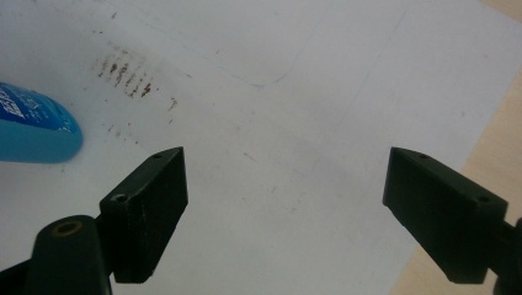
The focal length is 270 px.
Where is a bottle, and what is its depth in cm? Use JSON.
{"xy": [31, 133], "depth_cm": 21.8}
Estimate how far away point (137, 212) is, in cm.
6.7
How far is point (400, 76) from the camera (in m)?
0.269
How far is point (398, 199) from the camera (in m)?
0.093
